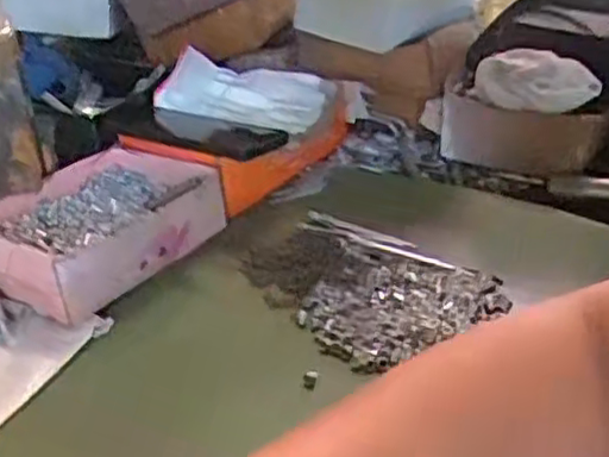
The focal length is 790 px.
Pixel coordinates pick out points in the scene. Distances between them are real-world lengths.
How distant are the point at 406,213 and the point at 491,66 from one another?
14.9 cm

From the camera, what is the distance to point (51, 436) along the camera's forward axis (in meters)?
0.491

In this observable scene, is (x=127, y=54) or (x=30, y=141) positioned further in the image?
(x=127, y=54)

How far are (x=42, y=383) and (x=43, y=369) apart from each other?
0.012m

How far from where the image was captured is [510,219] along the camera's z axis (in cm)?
64.7

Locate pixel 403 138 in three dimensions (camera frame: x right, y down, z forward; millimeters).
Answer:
(96, -87, 771)

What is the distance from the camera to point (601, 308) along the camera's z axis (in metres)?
0.340

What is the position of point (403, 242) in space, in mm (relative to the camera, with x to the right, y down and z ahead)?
(79, 11, 637)

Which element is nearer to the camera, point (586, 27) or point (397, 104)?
point (586, 27)

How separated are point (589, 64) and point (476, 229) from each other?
0.173 m

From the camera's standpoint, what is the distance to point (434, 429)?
0.316 m

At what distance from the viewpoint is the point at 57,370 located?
52.0 cm

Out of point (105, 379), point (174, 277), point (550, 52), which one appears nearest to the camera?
point (105, 379)

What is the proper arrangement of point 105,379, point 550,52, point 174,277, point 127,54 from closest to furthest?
1. point 105,379
2. point 174,277
3. point 550,52
4. point 127,54

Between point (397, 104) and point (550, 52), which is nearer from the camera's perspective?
point (550, 52)

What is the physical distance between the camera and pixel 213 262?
630mm

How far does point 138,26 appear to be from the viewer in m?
0.810

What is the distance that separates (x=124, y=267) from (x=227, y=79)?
0.275 m

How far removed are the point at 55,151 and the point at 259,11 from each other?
0.820 ft

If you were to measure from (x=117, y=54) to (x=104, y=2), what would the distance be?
0.057 meters

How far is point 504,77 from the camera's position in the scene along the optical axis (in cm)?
68.7

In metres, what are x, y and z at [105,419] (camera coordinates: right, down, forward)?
(-0.128, 0.123, 0.505)

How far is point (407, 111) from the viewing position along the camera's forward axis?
78.6 cm
